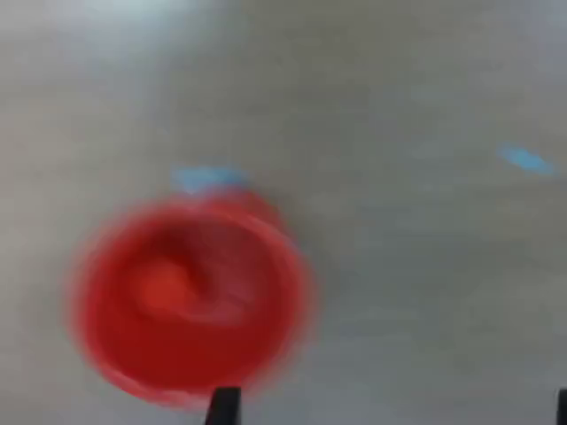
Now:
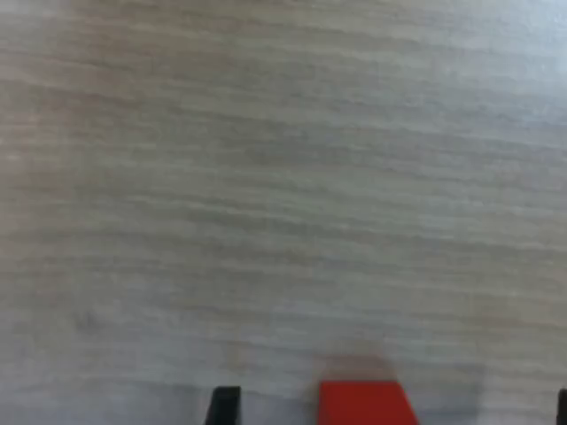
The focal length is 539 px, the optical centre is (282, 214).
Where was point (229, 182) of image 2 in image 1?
out of view
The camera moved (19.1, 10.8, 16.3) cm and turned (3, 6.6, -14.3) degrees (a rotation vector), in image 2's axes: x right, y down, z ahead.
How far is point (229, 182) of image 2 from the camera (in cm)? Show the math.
Same point in image 1: out of view, so can't triangulate
Depth ~ 15.3 cm
